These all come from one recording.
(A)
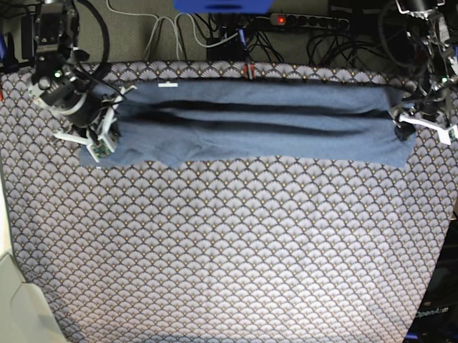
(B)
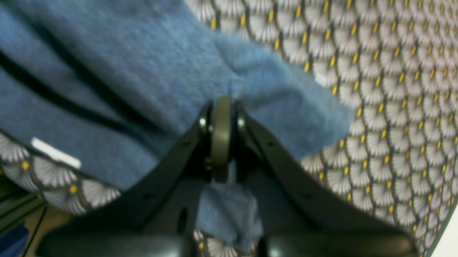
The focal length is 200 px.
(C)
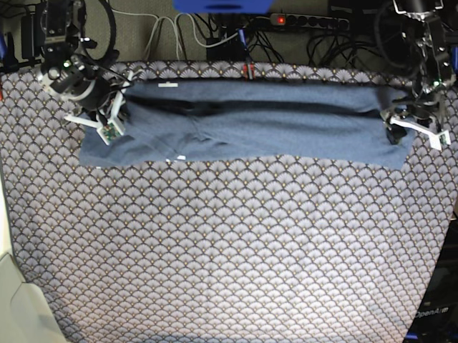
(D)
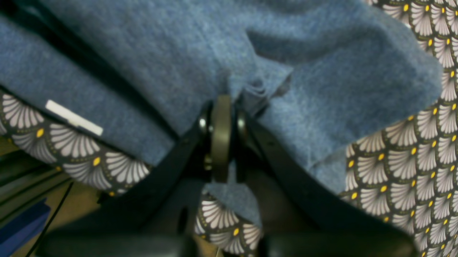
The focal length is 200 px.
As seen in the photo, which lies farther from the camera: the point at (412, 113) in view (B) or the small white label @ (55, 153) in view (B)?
the point at (412, 113) in view (B)

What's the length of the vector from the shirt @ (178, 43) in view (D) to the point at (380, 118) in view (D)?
roughly 0.124 metres

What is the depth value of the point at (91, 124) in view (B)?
roughly 0.152 metres

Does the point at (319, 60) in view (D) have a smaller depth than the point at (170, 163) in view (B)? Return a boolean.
false

